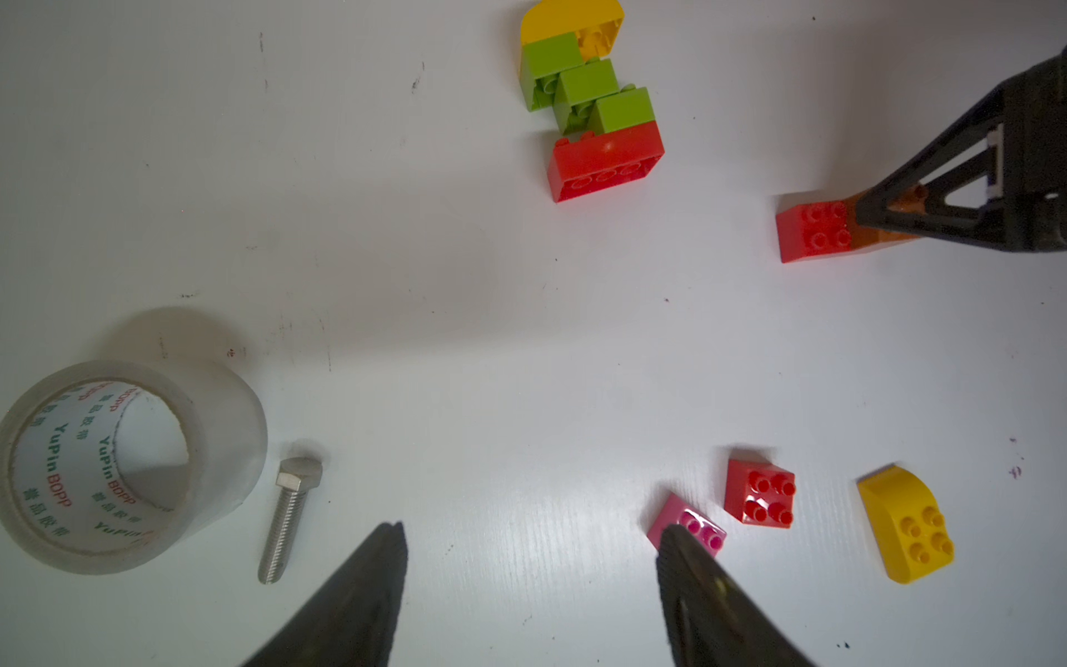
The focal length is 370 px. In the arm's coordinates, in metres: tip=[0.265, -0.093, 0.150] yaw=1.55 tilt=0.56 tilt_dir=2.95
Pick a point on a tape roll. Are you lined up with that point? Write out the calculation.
Tape roll: at (135, 446)
Going straight down, the gripper lands at: (508, 438)
Offset right in the image ≈ -0.221 m
Offset up in the image ≈ 0.000 m
Image right, in the arm's axes = (cos(yaw), sin(yaw)) = (cos(1.55), sin(1.55)) = (0.021, 1.000)
Image up, in the arm's axes = (-sin(yaw), cos(yaw)) = (-1.000, 0.021)
Move = offset right * image right + offset up * image up = -0.221 * (0.021, 1.000) + 0.000 * (-1.000, 0.021) = (-0.005, -0.221) m
New position = tip + move = (0.265, -0.093) + (-0.005, -0.221) = (0.260, -0.314) m
Length of the move = sqrt((-0.005)^2 + (-0.221)^2) = 0.221 m
Lined up (within 0.02 m)? 0.221 >= 0.02, so no
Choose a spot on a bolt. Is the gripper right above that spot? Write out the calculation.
Bolt: at (298, 471)
Going straight down, the gripper lands at: (508, 438)
Offset right in the image ≈ -0.120 m
Offset up in the image ≈ -0.011 m
Image right, in the arm's axes = (cos(yaw), sin(yaw)) = (cos(1.55), sin(1.55)) = (0.021, 1.000)
Image up, in the arm's axes = (-sin(yaw), cos(yaw)) = (-1.000, 0.021)
Move = offset right * image right + offset up * image up = -0.120 * (0.021, 1.000) + (-0.011) * (-1.000, 0.021) = (0.008, -0.120) m
New position = tip + move = (0.265, -0.093) + (0.008, -0.120) = (0.273, -0.213) m
Length of the move = sqrt(0.008^2 + (-0.120)^2) = 0.120 m
Lined up (within 0.02 m)? 0.120 >= 0.02, so no
